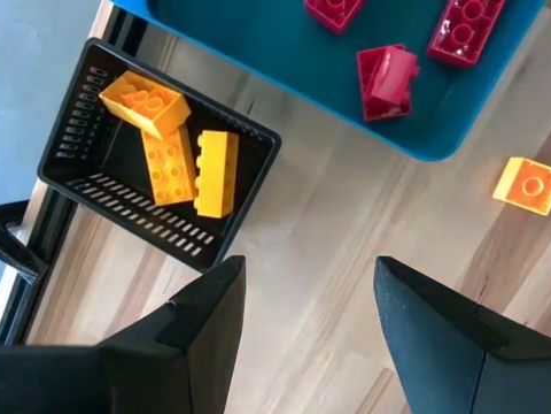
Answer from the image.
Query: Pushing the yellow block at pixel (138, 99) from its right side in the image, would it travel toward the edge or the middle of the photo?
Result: the edge
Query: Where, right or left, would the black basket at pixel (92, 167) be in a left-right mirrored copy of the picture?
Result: right
